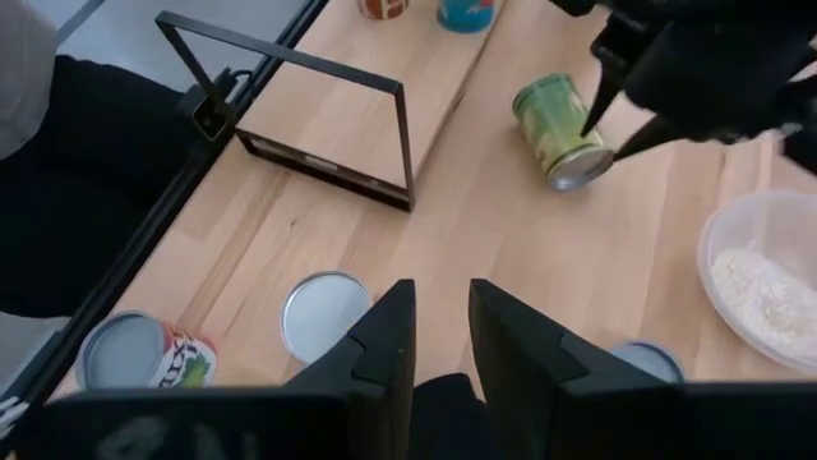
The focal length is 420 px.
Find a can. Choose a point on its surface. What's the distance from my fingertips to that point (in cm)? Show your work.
Where the fingertips would meet: at (448, 301), depth ~ 10.9 cm
Can: at (575, 157), depth ~ 37.8 cm
Ahead = object depth - fingertip depth = 37.8 - 10.9 = 26.9 cm
Right of the fingertips ~ 14.2 cm
Down from the fingertips ~ -8.4 cm
Distance = sqrt(ahead**2 + right**2 + down**2) = sqrt(26.9**2 + 14.2**2 + (-8.4)**2) = 31.6 cm
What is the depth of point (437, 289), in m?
0.396
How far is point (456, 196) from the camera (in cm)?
43.6
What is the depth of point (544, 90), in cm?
40.8
